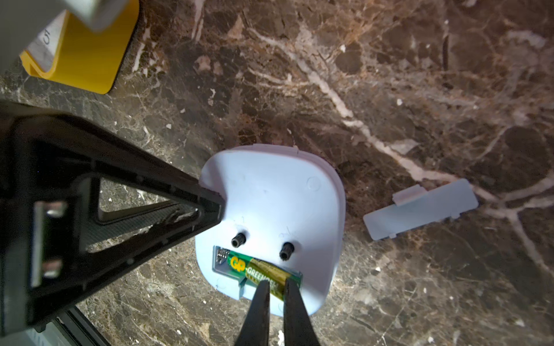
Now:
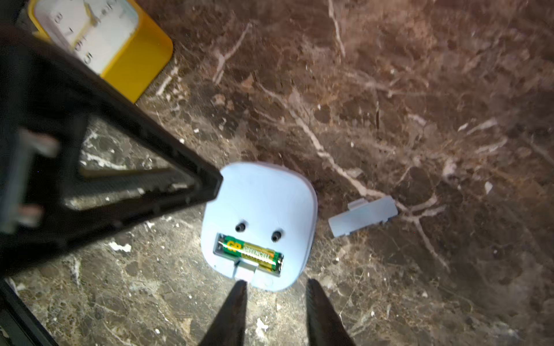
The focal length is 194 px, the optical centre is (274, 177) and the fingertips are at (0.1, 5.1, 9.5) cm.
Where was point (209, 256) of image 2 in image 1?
[208, 274]
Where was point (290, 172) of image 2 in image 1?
[302, 158]
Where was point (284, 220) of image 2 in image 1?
[298, 227]
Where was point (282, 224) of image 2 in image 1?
[294, 233]
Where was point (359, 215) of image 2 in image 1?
[411, 211]
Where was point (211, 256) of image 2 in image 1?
[211, 274]
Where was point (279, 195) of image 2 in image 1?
[288, 193]
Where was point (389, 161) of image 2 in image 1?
[465, 122]
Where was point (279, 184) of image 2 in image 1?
[287, 177]
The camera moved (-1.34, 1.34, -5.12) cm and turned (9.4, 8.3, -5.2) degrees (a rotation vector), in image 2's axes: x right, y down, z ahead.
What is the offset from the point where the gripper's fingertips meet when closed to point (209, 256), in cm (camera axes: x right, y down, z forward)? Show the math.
Same point in image 1: (208, 274)
Lens distortion: small
With the camera's turn undone = (208, 274) rotated by (-9.4, -8.3, 5.2) degrees = (153, 318)
Disparity in y = 318 - 256 = 62 px
Pixels from centre = 318 - 177 = 141 px
Depth = (focal length * move down - pixels from centre * move ahead) / disparity = (194 * 1.34 - 141 * (-5.12)) / 62 = (259.96 - (-721.92)) / 62 = 981.88 / 62 = 15.8 cm
Right of the camera ~ -5.3 cm
Down from the camera ~ 6.0 cm
Offset = (right, down, depth) - fingertips = (-5.3, 6.0, 15.8) - (0.1, 5.1, 9.5) = (-5.4, 0.9, 6.3) cm
Between the fingers? no
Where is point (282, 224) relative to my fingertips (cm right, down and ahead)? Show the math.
Same point in image 1: (294, 233)
Lens distortion: small
With the camera's turn undone = (294, 233) rotated by (-9.4, -8.3, 5.2) degrees = (259, 270)
Disparity in y = 270 - 224 = 46 px
Pixels from centre = 270 - 177 = 93 px
Depth = (focal length * move down - pixels from centre * move ahead) / disparity = (194 * 1.34 - 93 * (-5.12)) / 46 = (259.96 - (-476.16)) / 46 = 736.12 / 46 = 16.0 cm
Right of the camera ~ 0.6 cm
Down from the camera ~ 3.6 cm
Offset = (right, down, depth) - fingertips = (0.6, 3.6, 16.0) - (0.1, 5.1, 9.5) = (0.5, -1.5, 6.5) cm
Between the fingers? no
